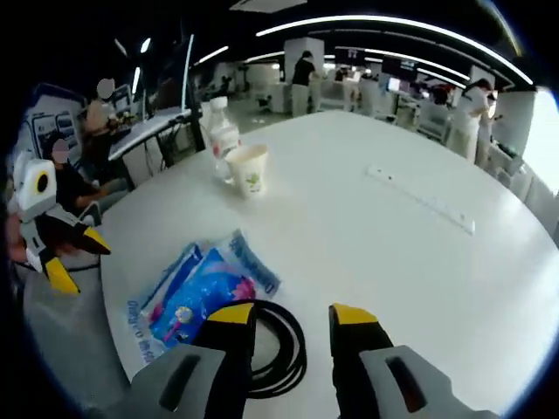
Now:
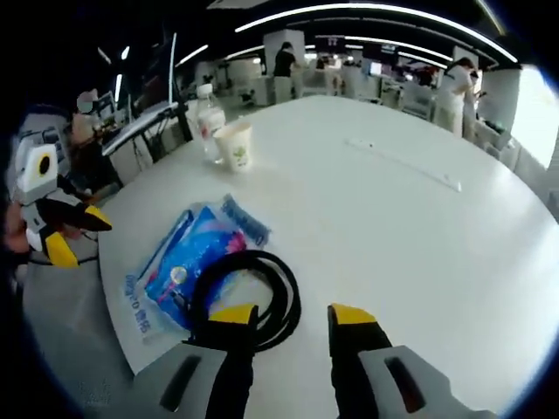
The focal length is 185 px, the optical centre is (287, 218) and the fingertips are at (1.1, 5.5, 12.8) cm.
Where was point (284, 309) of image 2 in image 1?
[290, 359]
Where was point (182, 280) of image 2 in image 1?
[188, 320]
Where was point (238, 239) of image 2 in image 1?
[247, 285]
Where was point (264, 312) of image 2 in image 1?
[267, 365]
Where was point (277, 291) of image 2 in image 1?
[284, 345]
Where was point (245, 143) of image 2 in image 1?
[259, 169]
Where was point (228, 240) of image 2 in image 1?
[236, 283]
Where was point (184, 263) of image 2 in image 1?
[190, 303]
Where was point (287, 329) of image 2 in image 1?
[293, 381]
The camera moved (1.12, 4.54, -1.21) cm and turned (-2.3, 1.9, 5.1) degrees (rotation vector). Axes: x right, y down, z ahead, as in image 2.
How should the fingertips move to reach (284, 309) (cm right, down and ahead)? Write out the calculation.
Same point in image 1: (290, 359)
Lens distortion: too large to triangulate
Depth ≈ 15.4 cm
Right of the camera ≈ -0.3 cm
Down from the camera ≈ 8.3 cm
Offset = (right, down, depth) − fingertips = (-0.3, 8.3, 15.4) − (1.1, 5.5, 12.8) = (-1.4, 2.8, 2.6) cm
Would the fingertips close on that exact spot? no
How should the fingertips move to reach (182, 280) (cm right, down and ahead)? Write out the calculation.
Same point in image 1: (188, 320)
Lens distortion: too large to triangulate
Depth ≈ 16.8 cm
Right of the camera ≈ -11.3 cm
Down from the camera ≈ 6.7 cm
Offset = (right, down, depth) − fingertips = (-11.3, 6.7, 16.8) − (1.1, 5.5, 12.8) = (-12.4, 1.2, 4.0) cm
Would the fingertips close on that exact spot? no
